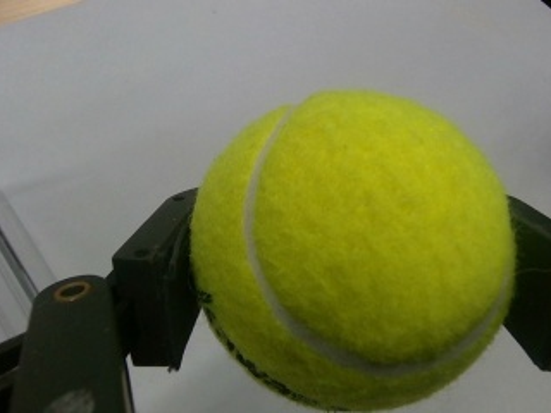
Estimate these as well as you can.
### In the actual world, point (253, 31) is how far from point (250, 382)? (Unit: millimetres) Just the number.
265

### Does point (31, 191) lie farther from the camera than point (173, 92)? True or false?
false

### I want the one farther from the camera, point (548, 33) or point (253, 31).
point (548, 33)

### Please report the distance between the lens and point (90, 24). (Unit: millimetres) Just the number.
286

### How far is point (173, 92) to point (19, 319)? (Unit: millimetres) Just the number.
169

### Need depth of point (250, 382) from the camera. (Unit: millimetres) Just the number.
203

